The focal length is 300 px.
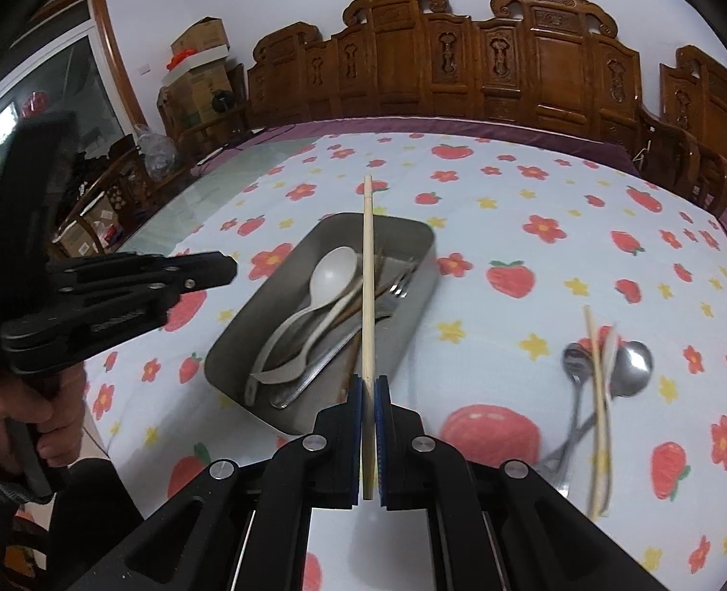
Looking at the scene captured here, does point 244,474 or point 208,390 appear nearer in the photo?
point 244,474

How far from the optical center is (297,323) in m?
0.277

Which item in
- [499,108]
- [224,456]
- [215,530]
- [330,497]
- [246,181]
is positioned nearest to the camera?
[215,530]

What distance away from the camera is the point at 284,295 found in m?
0.274

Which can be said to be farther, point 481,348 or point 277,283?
point 277,283

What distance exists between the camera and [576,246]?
10.99 inches

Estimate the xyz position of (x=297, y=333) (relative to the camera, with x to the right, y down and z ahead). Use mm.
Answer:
(-61, 34, 269)

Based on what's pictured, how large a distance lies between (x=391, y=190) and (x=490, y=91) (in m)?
0.946

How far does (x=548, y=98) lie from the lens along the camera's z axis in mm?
788

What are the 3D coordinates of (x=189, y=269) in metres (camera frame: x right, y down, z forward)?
(-0.099, -0.016, 0.148)

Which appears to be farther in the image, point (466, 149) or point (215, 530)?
point (466, 149)

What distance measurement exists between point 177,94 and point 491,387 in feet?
7.198

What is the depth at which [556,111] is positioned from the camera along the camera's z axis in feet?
2.611

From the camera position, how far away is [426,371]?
0.222 m

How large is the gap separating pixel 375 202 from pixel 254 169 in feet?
1.443

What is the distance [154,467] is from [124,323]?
0.675 ft

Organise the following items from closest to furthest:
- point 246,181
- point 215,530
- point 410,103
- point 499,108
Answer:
point 215,530 → point 246,181 → point 499,108 → point 410,103

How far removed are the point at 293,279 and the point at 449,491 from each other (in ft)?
0.812

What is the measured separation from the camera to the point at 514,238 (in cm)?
30.5

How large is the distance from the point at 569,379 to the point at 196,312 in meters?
0.401

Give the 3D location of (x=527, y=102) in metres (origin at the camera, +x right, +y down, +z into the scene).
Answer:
(0.631, -0.766, 0.848)

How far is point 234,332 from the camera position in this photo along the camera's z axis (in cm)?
22.6

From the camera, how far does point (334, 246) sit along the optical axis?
31.6 centimetres
